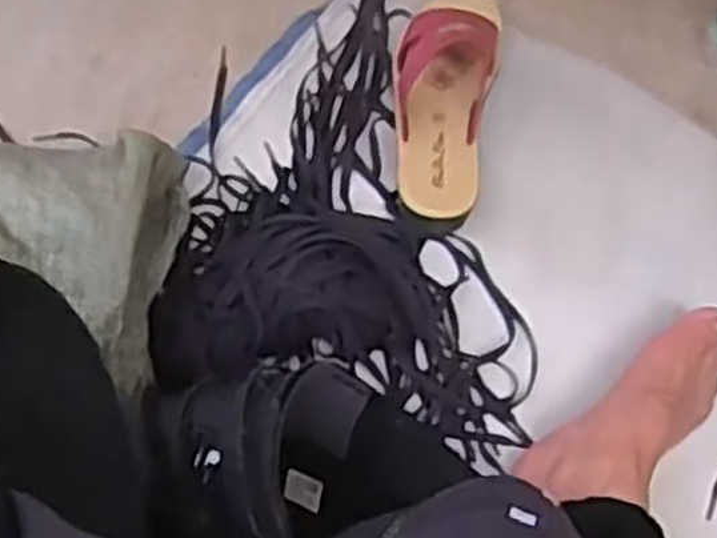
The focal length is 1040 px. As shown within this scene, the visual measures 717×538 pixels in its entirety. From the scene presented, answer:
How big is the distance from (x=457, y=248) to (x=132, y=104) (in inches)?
12.03

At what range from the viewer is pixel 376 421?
73.1 centimetres

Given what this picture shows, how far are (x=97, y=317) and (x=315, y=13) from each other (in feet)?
1.25

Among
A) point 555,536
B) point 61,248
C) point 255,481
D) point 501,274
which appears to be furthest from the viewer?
point 501,274

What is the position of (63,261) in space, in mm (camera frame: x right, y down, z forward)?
(-199, -5, 686)

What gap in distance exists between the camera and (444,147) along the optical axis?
2.780ft

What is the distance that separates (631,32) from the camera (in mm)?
970

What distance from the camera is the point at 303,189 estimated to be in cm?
85.1

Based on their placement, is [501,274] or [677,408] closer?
[677,408]

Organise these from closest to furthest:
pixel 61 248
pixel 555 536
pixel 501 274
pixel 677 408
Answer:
pixel 555 536 < pixel 61 248 < pixel 677 408 < pixel 501 274

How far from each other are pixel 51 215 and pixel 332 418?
23.6cm

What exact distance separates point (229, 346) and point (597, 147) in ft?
1.19

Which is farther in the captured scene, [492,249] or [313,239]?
[492,249]

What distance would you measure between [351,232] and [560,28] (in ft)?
1.04

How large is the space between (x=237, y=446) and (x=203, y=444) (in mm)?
27

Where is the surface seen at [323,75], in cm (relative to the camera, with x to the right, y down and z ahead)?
(-3.1, -16.8, 90.7)

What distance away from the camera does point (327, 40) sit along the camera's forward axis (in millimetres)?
919

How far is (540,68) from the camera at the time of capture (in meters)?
0.91

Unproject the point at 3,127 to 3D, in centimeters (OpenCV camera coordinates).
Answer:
(-30.3, -12.1, 87.1)

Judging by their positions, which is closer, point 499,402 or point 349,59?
point 499,402

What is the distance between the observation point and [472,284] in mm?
826

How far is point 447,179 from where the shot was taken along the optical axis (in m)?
0.83

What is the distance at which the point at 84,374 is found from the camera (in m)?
0.46
